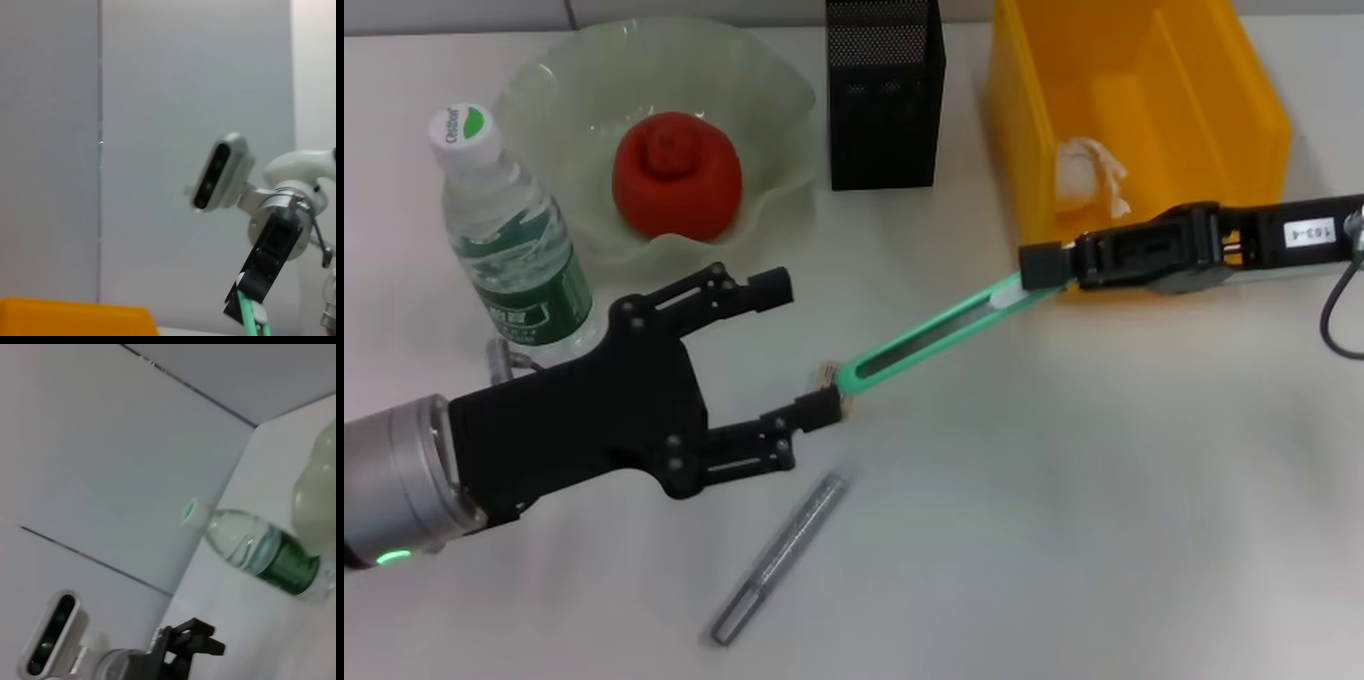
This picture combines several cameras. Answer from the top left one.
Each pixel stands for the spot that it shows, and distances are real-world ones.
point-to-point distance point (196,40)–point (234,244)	0.414 m.
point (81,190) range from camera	0.876 m.
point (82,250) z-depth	0.881 m.
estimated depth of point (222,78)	0.851 m.
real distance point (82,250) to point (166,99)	0.355 m.
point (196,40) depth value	0.867 m.
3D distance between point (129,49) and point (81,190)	0.311 m.
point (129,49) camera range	0.899 m.
